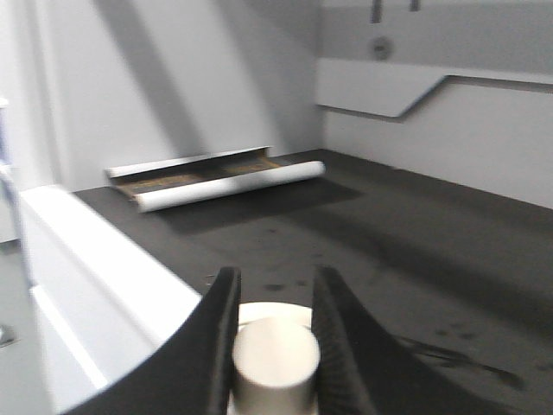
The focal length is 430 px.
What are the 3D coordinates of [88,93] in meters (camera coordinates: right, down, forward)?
(-0.353, -0.189, 0.796)

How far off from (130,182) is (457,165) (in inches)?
28.26

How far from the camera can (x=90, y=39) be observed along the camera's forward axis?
0.777 meters

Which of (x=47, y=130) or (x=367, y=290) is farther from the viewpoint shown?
(x=47, y=130)

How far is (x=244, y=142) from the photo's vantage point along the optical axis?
1.072 m

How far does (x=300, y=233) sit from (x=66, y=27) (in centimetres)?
54.2

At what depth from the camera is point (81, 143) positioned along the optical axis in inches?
31.85

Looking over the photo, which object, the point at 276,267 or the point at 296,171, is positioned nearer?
the point at 276,267

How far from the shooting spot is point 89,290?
0.593 metres

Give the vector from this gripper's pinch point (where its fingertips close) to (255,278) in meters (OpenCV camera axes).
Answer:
(-0.030, 0.078, 0.431)

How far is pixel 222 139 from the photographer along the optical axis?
1.023 m

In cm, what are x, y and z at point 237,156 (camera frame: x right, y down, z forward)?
(-10.0, -9.2, 102.7)

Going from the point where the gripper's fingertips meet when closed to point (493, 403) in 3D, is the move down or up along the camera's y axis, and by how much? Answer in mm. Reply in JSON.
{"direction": "down", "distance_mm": 152}

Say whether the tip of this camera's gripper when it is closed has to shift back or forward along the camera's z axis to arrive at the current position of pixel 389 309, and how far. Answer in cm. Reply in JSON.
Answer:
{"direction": "forward", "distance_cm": 38.1}

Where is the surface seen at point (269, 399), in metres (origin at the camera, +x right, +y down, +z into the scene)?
(-0.002, 0.048, 0.101)

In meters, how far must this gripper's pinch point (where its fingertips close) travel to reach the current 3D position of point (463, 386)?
0.351

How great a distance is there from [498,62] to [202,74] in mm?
609

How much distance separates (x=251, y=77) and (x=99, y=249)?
0.609 m

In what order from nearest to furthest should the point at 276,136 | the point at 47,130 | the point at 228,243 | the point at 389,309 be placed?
the point at 389,309, the point at 228,243, the point at 47,130, the point at 276,136

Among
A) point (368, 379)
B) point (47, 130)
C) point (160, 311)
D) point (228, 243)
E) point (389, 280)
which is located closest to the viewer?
point (368, 379)

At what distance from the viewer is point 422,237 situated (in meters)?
0.696

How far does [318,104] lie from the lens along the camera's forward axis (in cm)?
121.3

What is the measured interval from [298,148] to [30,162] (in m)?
0.672

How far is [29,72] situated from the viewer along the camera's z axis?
0.725 metres

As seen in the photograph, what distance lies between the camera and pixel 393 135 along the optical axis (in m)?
1.083

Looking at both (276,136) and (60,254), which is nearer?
(60,254)

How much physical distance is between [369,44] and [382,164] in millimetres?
304
